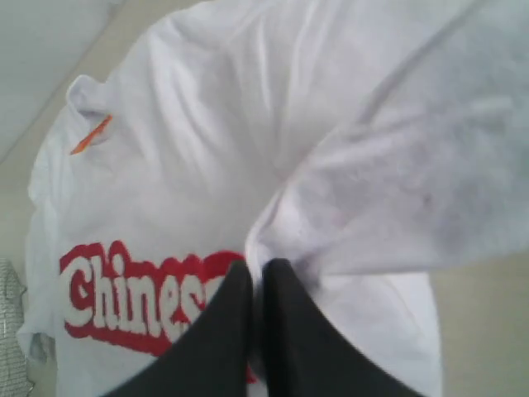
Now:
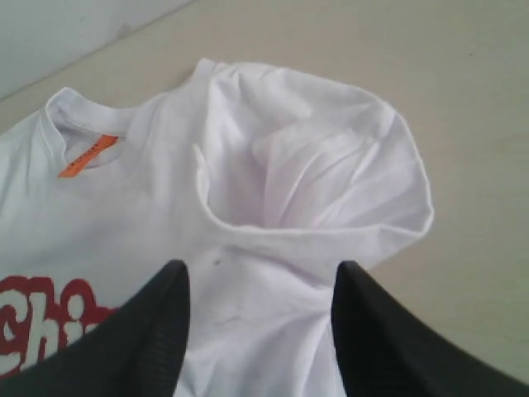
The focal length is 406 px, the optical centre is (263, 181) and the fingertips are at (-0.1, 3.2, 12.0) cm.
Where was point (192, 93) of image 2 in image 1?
[138, 54]
